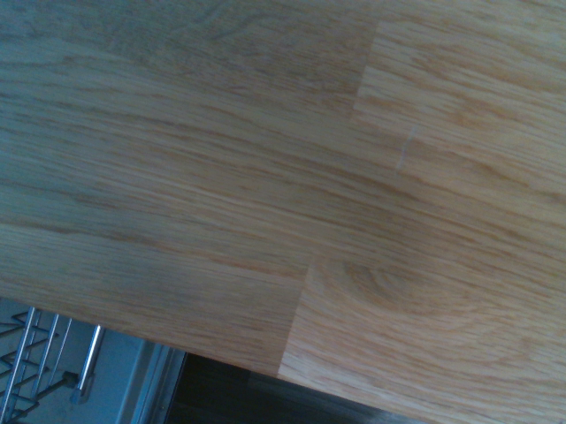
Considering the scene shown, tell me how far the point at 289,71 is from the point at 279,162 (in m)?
0.039

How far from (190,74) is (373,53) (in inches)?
3.06

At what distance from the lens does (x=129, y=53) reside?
22.7 centimetres

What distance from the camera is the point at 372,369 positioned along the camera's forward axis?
23.1 cm

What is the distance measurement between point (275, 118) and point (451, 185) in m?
0.079

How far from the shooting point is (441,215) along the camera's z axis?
22.8 cm

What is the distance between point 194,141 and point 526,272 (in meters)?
0.152

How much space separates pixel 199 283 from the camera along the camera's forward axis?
22.8 cm

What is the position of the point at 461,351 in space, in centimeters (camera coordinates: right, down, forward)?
(7.6, 6.2, 23.2)

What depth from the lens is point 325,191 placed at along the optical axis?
227 mm

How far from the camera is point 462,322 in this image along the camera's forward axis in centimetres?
23.1

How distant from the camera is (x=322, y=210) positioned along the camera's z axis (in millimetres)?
227

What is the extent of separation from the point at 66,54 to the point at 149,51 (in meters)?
0.034

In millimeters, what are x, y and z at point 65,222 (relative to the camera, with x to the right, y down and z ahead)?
(-92, 6, 228)

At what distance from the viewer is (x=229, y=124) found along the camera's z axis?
0.226m

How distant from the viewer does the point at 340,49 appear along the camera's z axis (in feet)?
0.746

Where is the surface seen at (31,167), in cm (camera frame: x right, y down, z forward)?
(-10.6, -1.7, 22.7)

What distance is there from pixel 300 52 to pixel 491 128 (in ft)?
0.284
